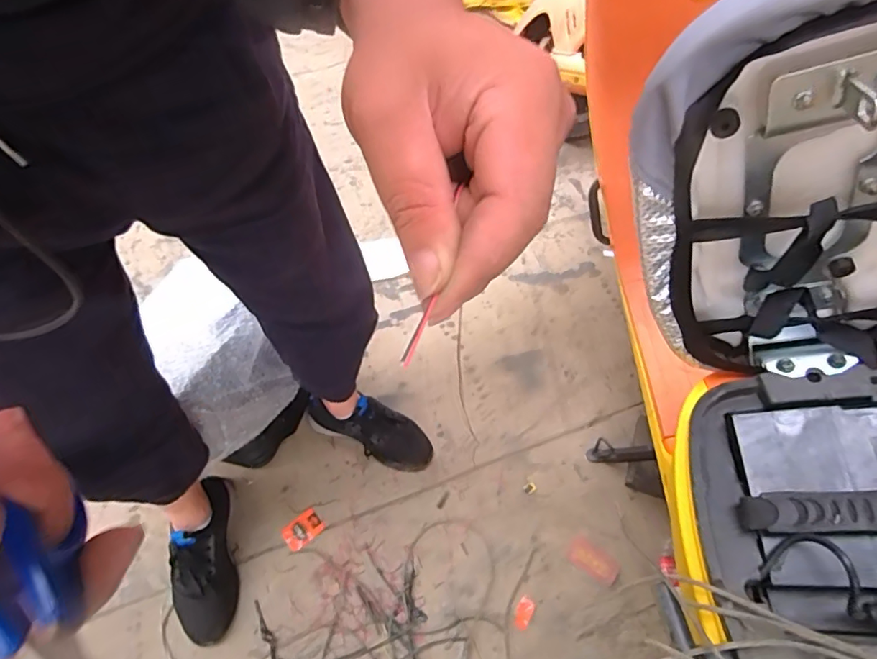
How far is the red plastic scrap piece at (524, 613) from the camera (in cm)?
88.2
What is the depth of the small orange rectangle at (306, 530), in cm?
97.3
